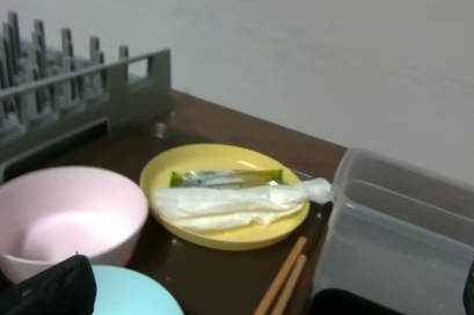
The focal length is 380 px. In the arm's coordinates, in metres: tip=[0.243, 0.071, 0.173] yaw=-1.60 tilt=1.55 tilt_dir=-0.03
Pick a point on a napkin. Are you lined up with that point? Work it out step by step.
Napkin: pixel (238, 202)
Spot straight below the gripper: below the image
Offset right in the image ≈ -0.017 m
Offset up in the image ≈ 0.261 m
Image right, in the arm's axes = (cos(yaw), sin(yaw)) = (cos(-1.60), sin(-1.60)) = (-0.029, -1.000)
Image up, in the arm's axes = (-sin(yaw), cos(yaw)) = (1.000, -0.029)
Move = offset right × image right + offset up × image up = -0.017 × (-0.029, -1.000) + 0.261 × (1.000, -0.029) = (0.261, 0.009) m
Goal = tip + move = (0.243, 0.071) + (0.261, 0.009) = (0.504, 0.080) m
Length of the move = √(0.261² + 0.009²) = 0.261 m
Lined up (within 0.02 m)? 0.261 ≥ 0.02, so no
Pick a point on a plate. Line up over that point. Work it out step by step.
Plate: pixel (223, 236)
Spot straight below the gripper: below the image
Offset right in the image ≈ -0.026 m
Offset up in the image ≈ 0.233 m
Image right, in the arm's axes = (cos(yaw), sin(yaw)) = (cos(-1.60), sin(-1.60)) = (-0.029, -1.000)
Image up, in the arm's axes = (-sin(yaw), cos(yaw)) = (1.000, -0.029)
Move = offset right × image right + offset up × image up = -0.026 × (-0.029, -1.000) + 0.233 × (1.000, -0.029) = (0.234, 0.019) m
Goal = tip + move = (0.243, 0.071) + (0.234, 0.019) = (0.477, 0.090) m
Length of the move = √(0.234² + 0.019²) = 0.235 m
Lined up before the move (within 0.02 m)? 0.235 ≥ 0.02, so no
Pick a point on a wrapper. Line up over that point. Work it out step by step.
Wrapper: pixel (211, 180)
Spot straight below the gripper: below the image
Offset right in the image ≈ -0.051 m
Offset up in the image ≈ 0.302 m
Image right, in the arm's axes = (cos(yaw), sin(yaw)) = (cos(-1.60), sin(-1.60)) = (-0.029, -1.000)
Image up, in the arm's axes = (-sin(yaw), cos(yaw)) = (1.000, -0.029)
Move = offset right × image right + offset up × image up = -0.051 × (-0.029, -1.000) + 0.302 × (1.000, -0.029) = (0.303, 0.042) m
Goal = tip + move = (0.243, 0.071) + (0.303, 0.042) = (0.546, 0.113) m
Length of the move = √(0.303² + 0.042²) = 0.306 m
Lined up before the move (within 0.02 m)? 0.306 ≥ 0.02, so no
